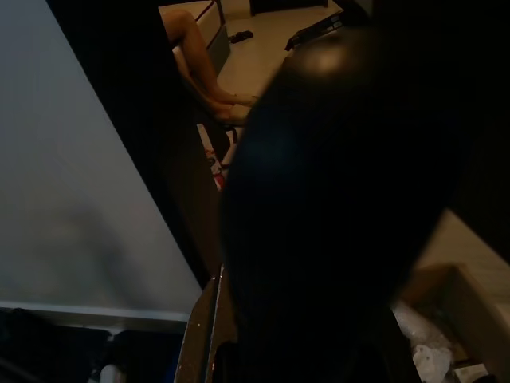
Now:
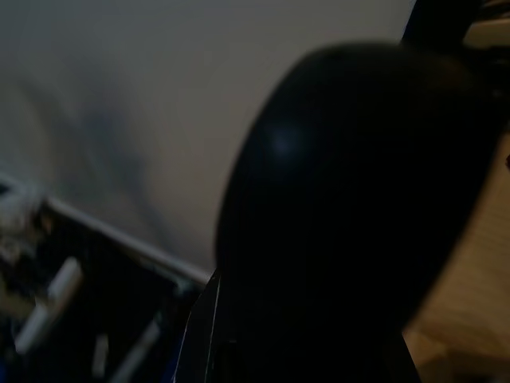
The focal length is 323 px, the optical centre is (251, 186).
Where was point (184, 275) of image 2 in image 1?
[117, 324]
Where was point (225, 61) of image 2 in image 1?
[28, 141]
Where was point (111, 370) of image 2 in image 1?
out of view
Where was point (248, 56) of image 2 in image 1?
[38, 133]
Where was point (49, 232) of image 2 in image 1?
out of view
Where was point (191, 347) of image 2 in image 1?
on the gripper
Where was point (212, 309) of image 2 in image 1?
on the gripper
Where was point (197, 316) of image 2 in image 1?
on the gripper
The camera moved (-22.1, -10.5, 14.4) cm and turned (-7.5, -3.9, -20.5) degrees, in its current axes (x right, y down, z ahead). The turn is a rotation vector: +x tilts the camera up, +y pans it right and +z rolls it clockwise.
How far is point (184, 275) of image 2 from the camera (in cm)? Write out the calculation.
Match in image 1: (117, 324)
Lens distortion: small
Without the rotation = (117, 324) rotated by (7.5, 3.9, 20.5) degrees = (116, 227)
Shift in x = 116 - 184 = -68 px
Pixels from centre = 116 - 251 = -135 px
Depth = (focal length · move right - pixels from centre · move ahead) / shift = (323 · (-22.1) - (-135) · 14.4) / (-68) = (-7138.3 - (-1944)) / (-68) = -5194.3 / (-68) = 76.4 cm
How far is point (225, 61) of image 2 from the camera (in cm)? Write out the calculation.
Match in image 1: (28, 141)
Lens distortion: small
Without the rotation = (28, 141) rotated by (7.5, 3.9, 20.5) degrees = (87, 28)
Shift in x = 87 - 225 = -138 px
Pixels from centre = 87 - 251 = -164 px
Depth = (focal length · move right - pixels from centre · move ahead) / shift = (323 · (-22.1) - (-164) · 14.4) / (-138) = (-7138.3 - (-2361.6)) / (-138) = -4776.7 / (-138) = 34.6 cm
